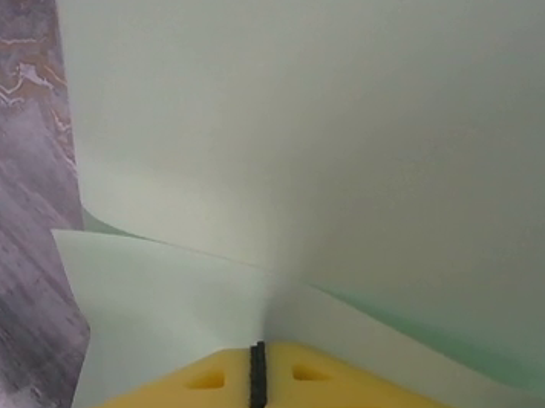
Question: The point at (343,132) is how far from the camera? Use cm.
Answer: 7.6

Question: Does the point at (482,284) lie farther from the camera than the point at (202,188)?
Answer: No

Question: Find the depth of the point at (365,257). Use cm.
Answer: 8.0

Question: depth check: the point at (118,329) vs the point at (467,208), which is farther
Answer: point at (118,329)

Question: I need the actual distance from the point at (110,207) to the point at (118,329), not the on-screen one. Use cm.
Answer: 2.8

